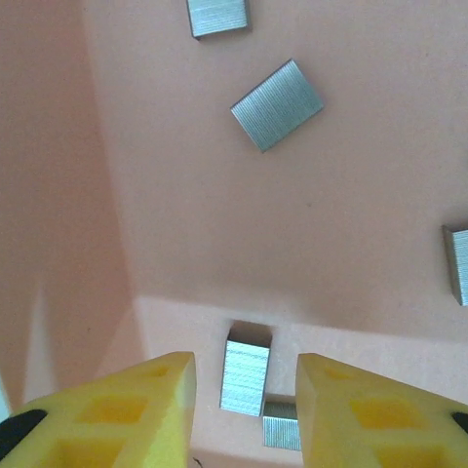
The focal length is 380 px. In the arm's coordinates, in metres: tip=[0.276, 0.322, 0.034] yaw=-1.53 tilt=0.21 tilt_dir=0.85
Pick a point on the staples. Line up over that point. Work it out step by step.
Staples: at (246, 370)
Going straight down, the gripper lands at: (253, 341)
Gap right in the picture: about -0.001 m
Gap up in the picture: about -0.010 m
Picture right, in the arm's axes = (cos(yaw), sin(yaw)) = (cos(-1.53), sin(-1.53)) = (0.041, -0.999)
Picture up, in the arm's axes = (-sin(yaw), cos(yaw)) = (0.999, 0.041)
Move = gap right * picture right + gap up * picture up = -0.001 * (0.041, -0.999) + (-0.010) * (0.999, 0.041) = (-0.010, 0.001) m
Goal = tip + move = (0.276, 0.322) + (-0.010, 0.001) = (0.266, 0.323) m
Length of the move = sqrt((-0.010)^2 + 0.001^2) = 0.010 m
Lined up before moving (within 0.02 m)? 0.010 < 0.02, so yes
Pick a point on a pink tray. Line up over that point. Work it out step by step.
Pink tray: at (19, 195)
Going straight down, the gripper lands at: (253, 341)
Gap right in the picture: about -0.042 m
Gap up in the picture: about 0.045 m
Picture right, in the arm's axes = (cos(yaw), sin(yaw)) = (cos(-1.53), sin(-1.53)) = (0.041, -0.999)
Picture up, in the arm's axes = (-sin(yaw), cos(yaw)) = (0.999, 0.041)
Move = gap right * picture right + gap up * picture up = -0.042 * (0.041, -0.999) + 0.045 * (0.999, 0.041) = (0.043, 0.044) m
Goal = tip + move = (0.276, 0.322) + (0.043, 0.044) = (0.319, 0.366) m
Length of the move = sqrt(0.043^2 + 0.044^2) = 0.062 m
Lined up before moving (within 0.02 m)? 0.062 >= 0.02, so no
